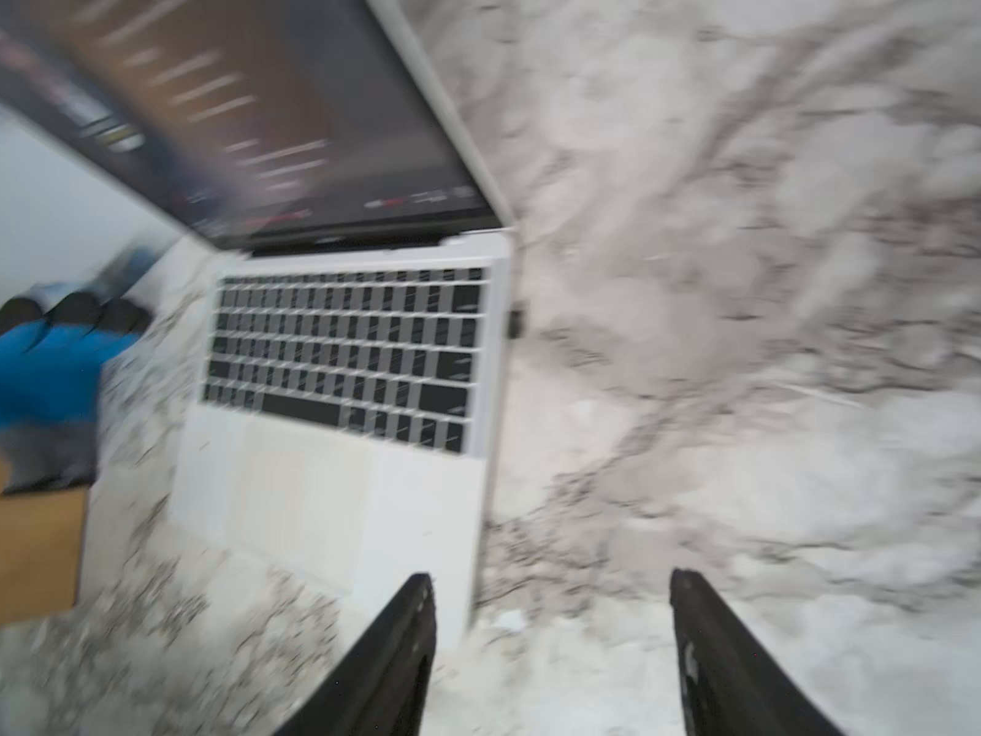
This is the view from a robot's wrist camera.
Input: Determine if the laptop at 272,116 is positioned left of the end effector.
Output: Yes
Input: What is the forward (approach-axis) distance from the jaw tips to the laptop at 272,116?
Output: Approximately 6.7 inches
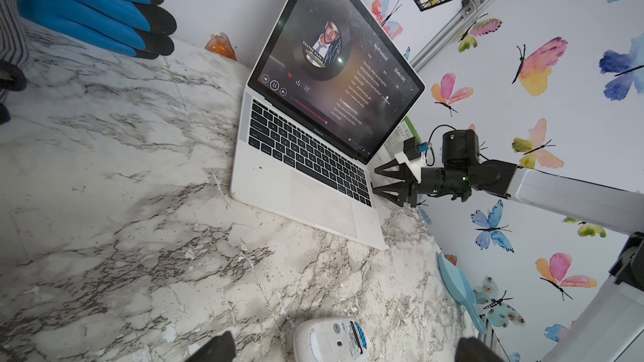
Input: Determine if the silver laptop at 335,86 is positioned left of the end effector.
Output: Yes
Input: What is the forward (approach-axis) distance from the jaw tips to the silver laptop at 335,86?
Output: Approximately 16.7 inches
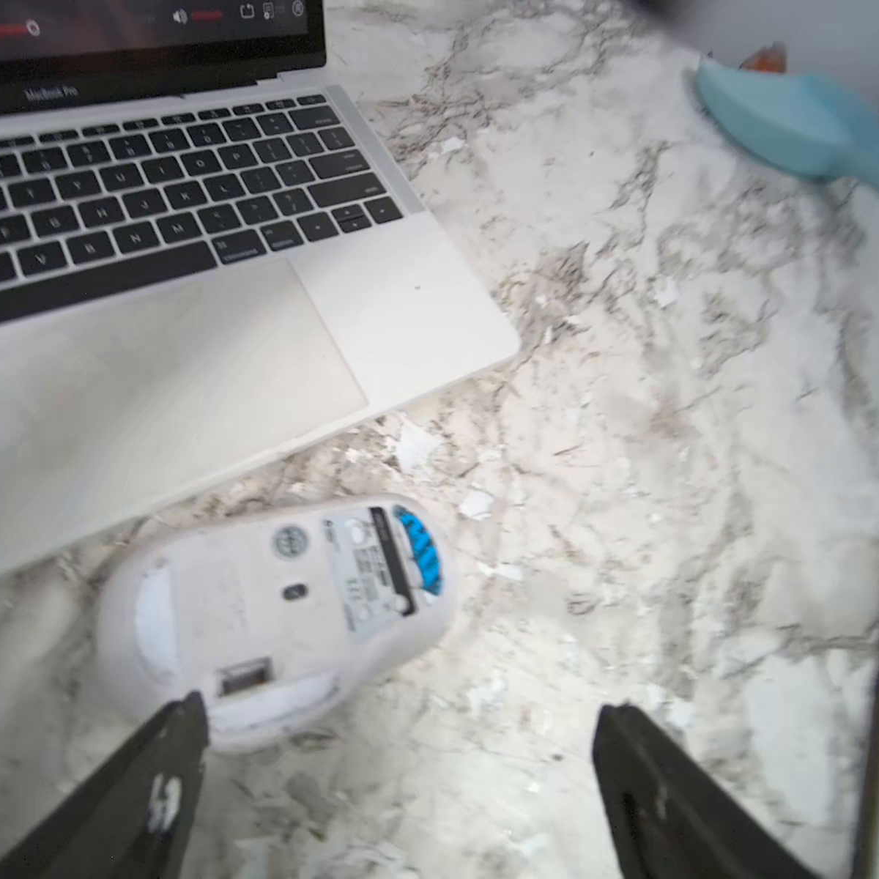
Input: Determine if the white mouse at 271,609 is positioned left of the end effector.
Output: Yes
Input: What is the forward (approach-axis) distance from the jaw tips to the trackpad at 120,404?
Output: Approximately 4.5 inches
